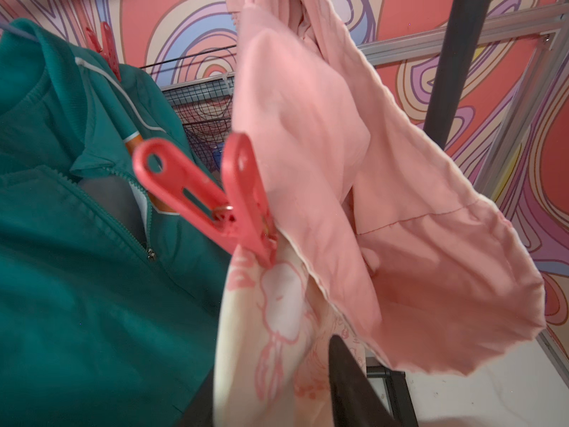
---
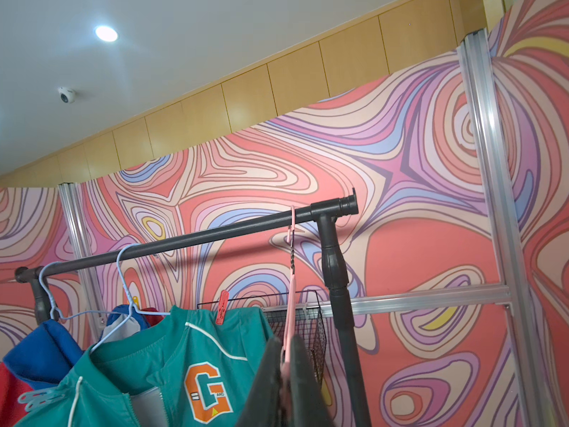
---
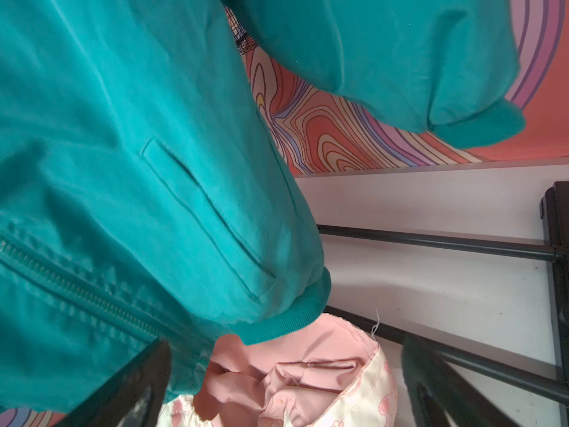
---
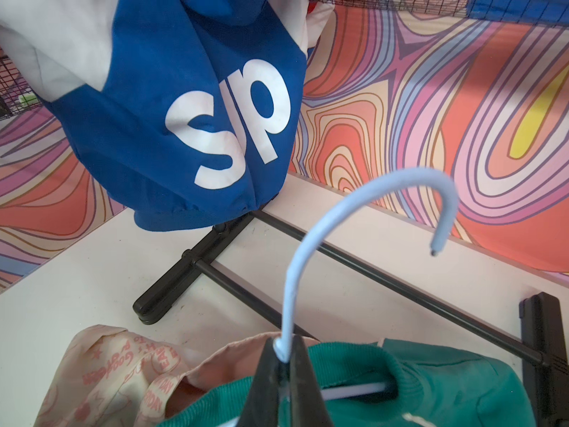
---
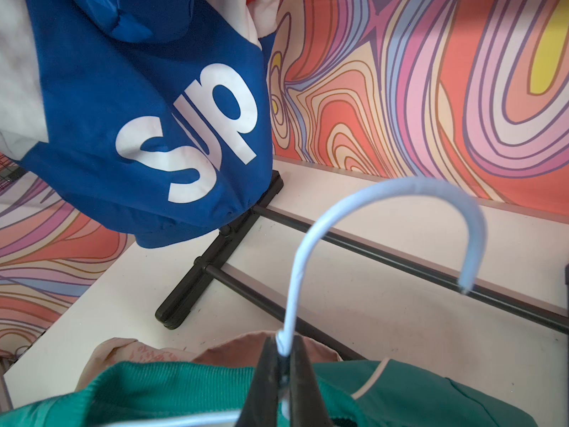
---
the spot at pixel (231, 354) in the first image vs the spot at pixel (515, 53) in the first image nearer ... The spot at pixel (231, 354) in the first image
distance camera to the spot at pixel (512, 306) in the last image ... 31.5 cm
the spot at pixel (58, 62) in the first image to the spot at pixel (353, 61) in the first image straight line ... 24.3 cm
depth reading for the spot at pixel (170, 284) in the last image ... 51.1 cm
